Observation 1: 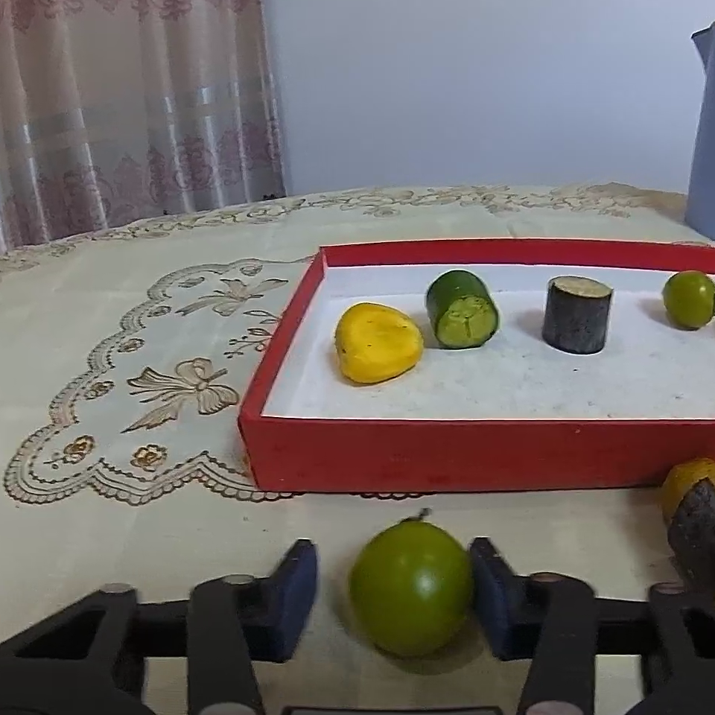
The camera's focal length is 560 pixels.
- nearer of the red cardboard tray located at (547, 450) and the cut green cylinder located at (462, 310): the red cardboard tray
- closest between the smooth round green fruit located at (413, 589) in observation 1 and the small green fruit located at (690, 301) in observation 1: the smooth round green fruit
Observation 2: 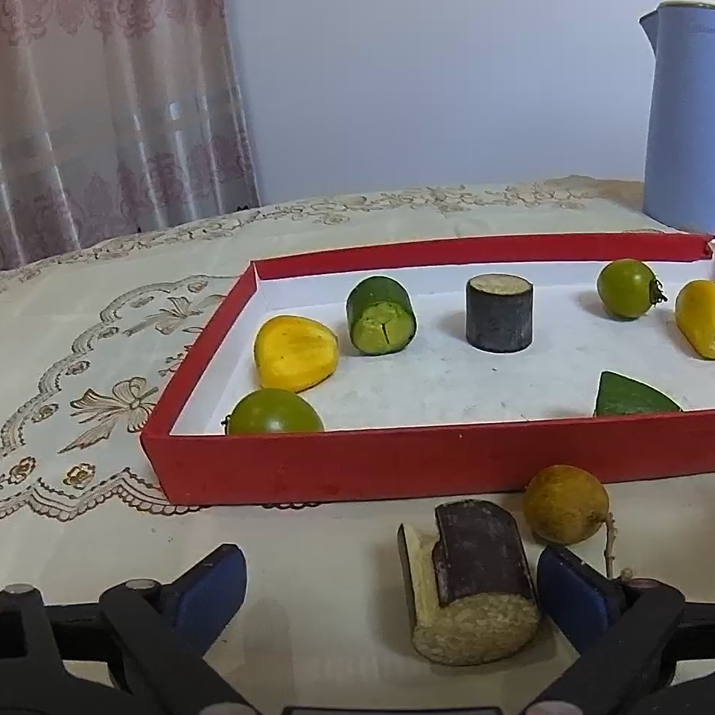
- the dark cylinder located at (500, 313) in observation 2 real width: 1.3 inches
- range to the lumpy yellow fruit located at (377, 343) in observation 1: 9.9 inches
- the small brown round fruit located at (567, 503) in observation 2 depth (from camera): 6.4 inches
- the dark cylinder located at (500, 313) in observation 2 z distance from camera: 10.2 inches
